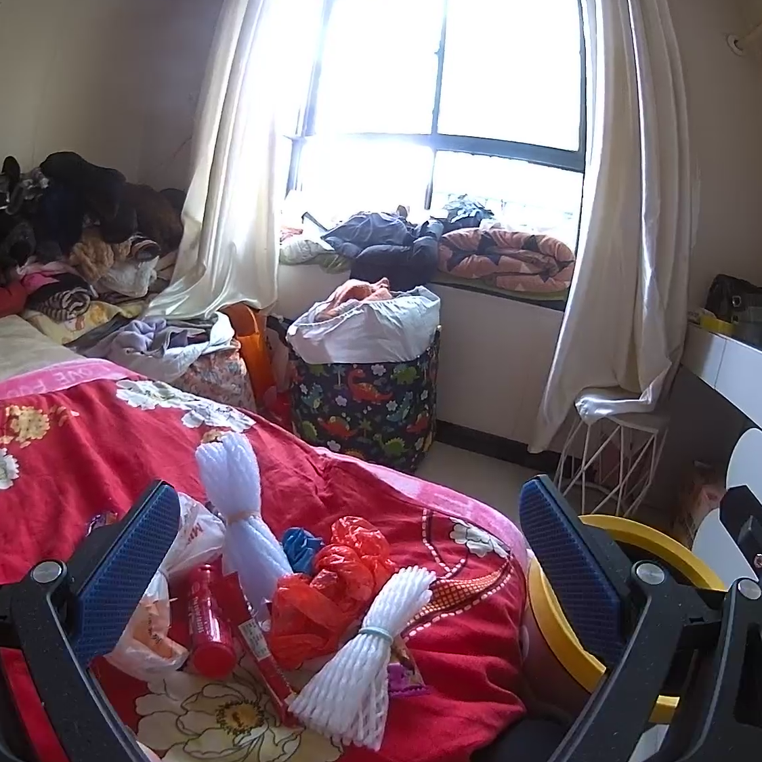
Measured across, the white plastic bag at pixel (376, 331) comes to 19cm.
Tip to tip, the white plastic bag at pixel (376, 331) measures about 50cm.
The red floral blanket at pixel (0, 490) lies at a distance from the red bottle at pixel (215, 658) of about 34cm.
From the white plastic bag at pixel (376, 331) to the dinosaur-print basket at pixel (365, 410) it is 26cm.
